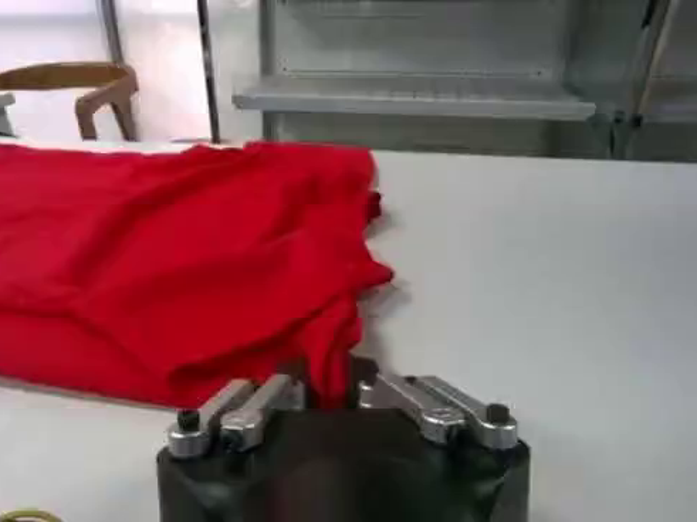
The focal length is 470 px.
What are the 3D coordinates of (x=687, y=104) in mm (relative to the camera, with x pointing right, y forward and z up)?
(711, 1038, 329)

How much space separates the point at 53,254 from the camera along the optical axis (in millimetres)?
310

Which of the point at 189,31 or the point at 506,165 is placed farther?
the point at 189,31

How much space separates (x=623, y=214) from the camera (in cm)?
40.9

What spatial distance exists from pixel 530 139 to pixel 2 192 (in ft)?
4.757

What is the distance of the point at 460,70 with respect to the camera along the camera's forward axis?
58.61 inches

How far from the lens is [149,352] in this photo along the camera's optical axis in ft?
0.751

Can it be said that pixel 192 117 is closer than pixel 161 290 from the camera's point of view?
No

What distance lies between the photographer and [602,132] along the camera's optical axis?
114.0 cm

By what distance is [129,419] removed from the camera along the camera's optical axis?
201mm

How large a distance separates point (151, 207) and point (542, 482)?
0.342 meters

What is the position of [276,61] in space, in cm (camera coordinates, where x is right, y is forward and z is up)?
(-24.1, 154.4, 65.5)

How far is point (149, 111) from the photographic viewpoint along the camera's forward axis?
6.363 ft

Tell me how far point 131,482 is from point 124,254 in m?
0.190

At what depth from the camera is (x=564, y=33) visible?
54.85 inches

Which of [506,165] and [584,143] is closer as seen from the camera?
[506,165]

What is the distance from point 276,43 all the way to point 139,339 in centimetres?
149.3
